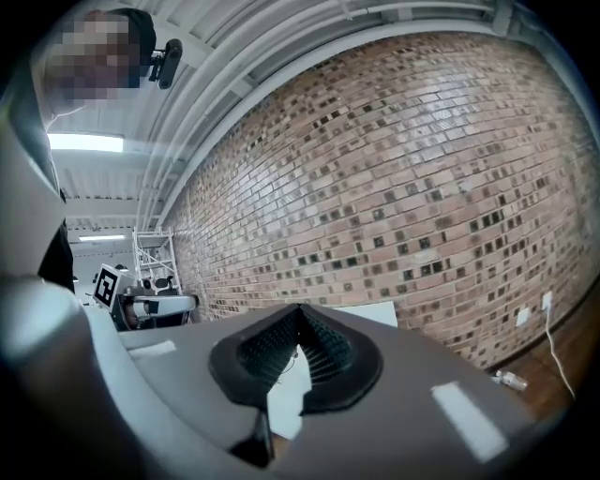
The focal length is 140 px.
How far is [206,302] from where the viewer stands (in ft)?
4.58

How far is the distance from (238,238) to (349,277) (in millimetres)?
826

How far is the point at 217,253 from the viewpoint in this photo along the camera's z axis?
119.7 centimetres

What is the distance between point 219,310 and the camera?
1.27 metres

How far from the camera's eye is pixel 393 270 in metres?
0.57

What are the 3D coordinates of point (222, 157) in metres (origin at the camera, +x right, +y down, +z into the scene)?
(-0.731, -0.734, 1.129)

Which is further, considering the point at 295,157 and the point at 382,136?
the point at 295,157

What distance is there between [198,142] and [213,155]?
61.4 cm

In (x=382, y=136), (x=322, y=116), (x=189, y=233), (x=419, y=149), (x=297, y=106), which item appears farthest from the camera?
(x=189, y=233)

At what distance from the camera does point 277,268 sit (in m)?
0.87

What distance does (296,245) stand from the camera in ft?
2.61

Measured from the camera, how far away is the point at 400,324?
21.32 inches

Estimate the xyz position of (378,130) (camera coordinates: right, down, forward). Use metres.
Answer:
(0.382, -0.521, 0.551)

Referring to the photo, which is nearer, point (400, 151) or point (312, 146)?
point (400, 151)

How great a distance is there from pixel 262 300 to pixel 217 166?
1264 millimetres

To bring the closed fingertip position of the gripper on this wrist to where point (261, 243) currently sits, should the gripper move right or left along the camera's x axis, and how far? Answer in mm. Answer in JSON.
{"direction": "left", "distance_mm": 258}

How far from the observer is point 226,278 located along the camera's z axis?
1147 mm

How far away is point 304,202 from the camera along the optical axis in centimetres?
76.1

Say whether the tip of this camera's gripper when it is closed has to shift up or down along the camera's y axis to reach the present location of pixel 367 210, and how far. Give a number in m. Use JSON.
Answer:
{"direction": "up", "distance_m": 0.172}

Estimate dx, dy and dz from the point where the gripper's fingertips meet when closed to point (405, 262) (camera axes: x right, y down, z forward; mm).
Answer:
(470, 65, 432)

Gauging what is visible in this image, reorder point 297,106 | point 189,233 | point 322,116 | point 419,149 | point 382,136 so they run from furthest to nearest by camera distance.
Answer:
point 189,233 → point 297,106 → point 322,116 → point 382,136 → point 419,149

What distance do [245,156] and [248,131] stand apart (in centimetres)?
22.6

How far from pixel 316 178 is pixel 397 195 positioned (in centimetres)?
40.9

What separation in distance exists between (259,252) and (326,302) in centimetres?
53.4

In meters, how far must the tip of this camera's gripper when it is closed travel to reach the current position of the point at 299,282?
0.72

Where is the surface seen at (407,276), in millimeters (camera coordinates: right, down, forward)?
(477, 179, 535)

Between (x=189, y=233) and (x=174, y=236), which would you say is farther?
(x=174, y=236)
